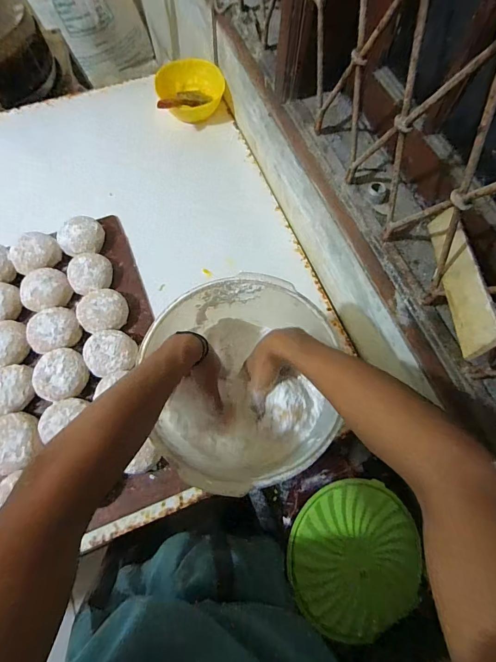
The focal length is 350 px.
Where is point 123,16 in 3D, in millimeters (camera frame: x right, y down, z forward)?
(-476, -1203, 1344)

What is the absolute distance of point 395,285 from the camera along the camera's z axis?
0.491 metres

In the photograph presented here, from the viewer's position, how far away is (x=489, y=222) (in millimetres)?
446

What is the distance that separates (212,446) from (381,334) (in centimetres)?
32.2

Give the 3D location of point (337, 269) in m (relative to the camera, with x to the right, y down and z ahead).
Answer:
(0.161, -0.110, 0.629)

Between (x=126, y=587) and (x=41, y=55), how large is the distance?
1260 mm

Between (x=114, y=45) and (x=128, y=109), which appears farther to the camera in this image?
(x=114, y=45)

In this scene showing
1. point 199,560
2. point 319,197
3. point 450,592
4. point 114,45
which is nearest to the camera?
point 450,592

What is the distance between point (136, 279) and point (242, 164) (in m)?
0.367

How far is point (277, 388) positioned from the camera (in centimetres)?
46.1

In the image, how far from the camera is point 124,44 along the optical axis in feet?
4.615

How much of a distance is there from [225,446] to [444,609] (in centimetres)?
33.8

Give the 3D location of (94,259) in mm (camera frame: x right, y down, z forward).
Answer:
(-298, -138, 679)

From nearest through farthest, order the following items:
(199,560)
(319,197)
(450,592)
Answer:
(450,592), (199,560), (319,197)

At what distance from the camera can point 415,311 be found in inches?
18.69

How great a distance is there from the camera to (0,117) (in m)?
0.857

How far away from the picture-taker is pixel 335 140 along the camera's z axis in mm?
568

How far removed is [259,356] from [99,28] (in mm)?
1568

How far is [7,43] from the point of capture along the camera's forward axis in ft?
2.782

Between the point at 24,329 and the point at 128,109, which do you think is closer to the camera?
the point at 24,329

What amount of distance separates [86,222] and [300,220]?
0.428 meters

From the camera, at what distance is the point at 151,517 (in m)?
0.573

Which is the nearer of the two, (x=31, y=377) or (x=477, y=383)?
(x=477, y=383)
